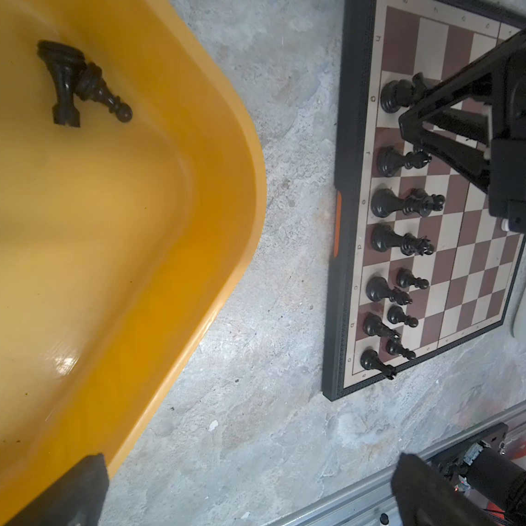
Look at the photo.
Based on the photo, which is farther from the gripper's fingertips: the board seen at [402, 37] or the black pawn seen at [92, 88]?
The board

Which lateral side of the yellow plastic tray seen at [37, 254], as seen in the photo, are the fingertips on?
Right

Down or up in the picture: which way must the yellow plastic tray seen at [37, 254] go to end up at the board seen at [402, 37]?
Up

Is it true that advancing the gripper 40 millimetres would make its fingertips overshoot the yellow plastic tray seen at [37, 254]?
No

